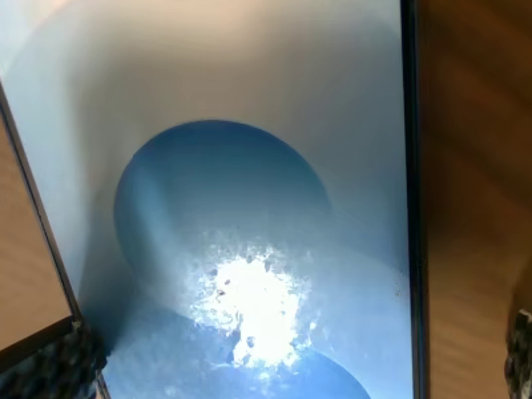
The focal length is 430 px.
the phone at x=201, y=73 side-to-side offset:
0.7 in to the left.
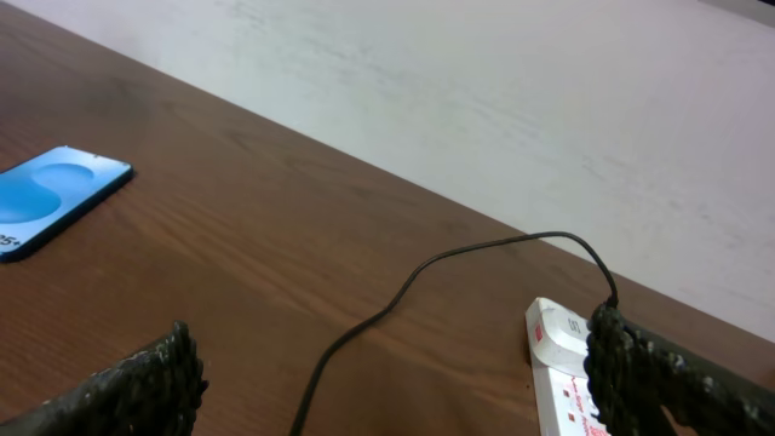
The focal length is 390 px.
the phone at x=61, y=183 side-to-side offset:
11.2 in to the left.
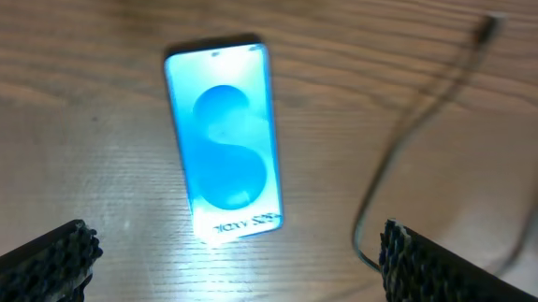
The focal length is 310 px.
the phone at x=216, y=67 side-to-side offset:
0.7 in to the left.
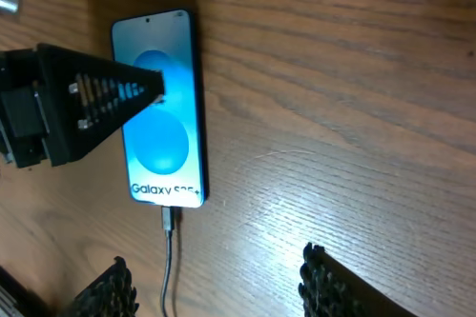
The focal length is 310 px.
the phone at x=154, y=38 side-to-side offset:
1.7 in to the left.
